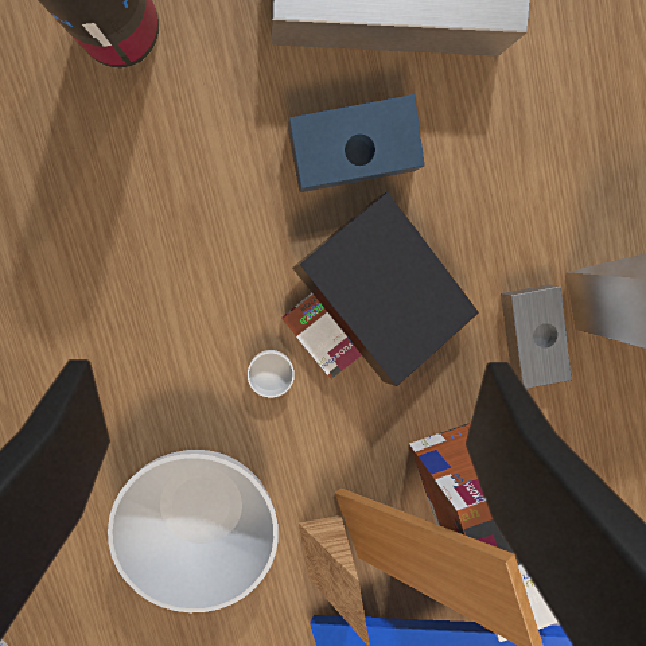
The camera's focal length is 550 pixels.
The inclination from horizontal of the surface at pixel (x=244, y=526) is 42 degrees.
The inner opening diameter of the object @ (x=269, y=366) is 3 centimeters.
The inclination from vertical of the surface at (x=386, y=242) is 79 degrees.
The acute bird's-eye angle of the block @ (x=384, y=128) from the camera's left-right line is 10 degrees.
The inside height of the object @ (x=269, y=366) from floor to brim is 1 centimeter.
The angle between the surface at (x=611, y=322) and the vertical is 0 degrees.
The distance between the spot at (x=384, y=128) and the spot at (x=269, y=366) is 17 centimeters.
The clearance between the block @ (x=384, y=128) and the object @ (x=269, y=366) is 11 centimeters.
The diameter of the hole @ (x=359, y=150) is 2 centimeters.
